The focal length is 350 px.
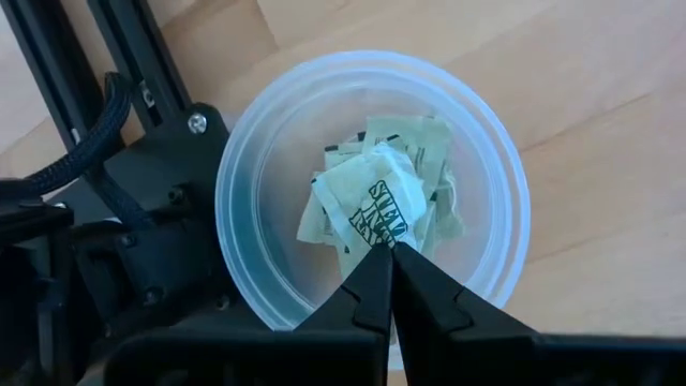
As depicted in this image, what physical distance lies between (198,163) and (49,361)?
9.0 cm

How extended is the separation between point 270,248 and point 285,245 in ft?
0.049

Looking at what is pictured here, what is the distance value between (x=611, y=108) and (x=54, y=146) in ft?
0.958

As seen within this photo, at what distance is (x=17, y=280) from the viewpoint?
8.6 cm

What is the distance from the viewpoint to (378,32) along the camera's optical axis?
0.159 m

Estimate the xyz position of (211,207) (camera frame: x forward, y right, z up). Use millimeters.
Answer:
(155, -60, -5)

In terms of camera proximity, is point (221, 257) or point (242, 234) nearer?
point (242, 234)

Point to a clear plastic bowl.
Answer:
(252, 161)

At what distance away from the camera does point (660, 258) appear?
0.141 metres

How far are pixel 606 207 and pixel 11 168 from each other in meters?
0.328

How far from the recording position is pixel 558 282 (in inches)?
5.92

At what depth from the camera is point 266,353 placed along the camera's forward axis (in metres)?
0.035

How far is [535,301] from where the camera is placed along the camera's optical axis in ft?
0.502

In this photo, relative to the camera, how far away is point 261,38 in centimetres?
17.1

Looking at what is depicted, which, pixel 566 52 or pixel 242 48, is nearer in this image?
pixel 566 52

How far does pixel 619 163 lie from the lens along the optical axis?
142mm

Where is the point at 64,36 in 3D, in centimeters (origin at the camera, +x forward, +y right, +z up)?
(18.5, -15.2, 8.6)

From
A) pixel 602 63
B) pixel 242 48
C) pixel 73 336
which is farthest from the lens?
pixel 242 48
